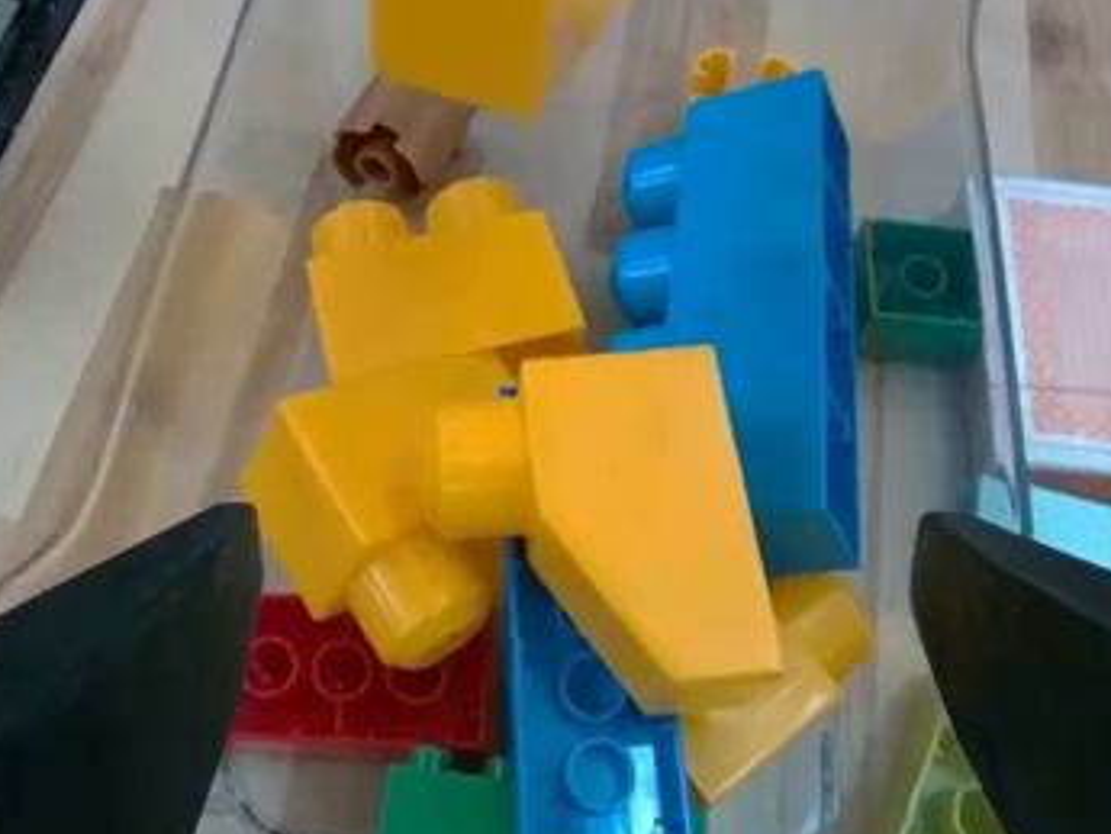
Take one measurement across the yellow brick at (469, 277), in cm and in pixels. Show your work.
Actual span ≈ 6.4 cm
Edges: (313, 309), (563, 259)
Span in the image = √((563 - 313)² + (309 - 259)²) = 255 px
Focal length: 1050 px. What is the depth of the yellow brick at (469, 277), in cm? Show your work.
Distance from the camera = focal length · actual span / span in the image = 1050 · 6.4 / 255 = 26.4 cm
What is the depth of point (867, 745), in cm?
24.5
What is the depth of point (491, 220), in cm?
27.9
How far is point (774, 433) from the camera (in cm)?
22.3
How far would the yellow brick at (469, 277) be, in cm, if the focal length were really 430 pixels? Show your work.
Distance from the camera = focal length · actual span / span in the image = 430 · 6.4 / 255 = 10.8 cm
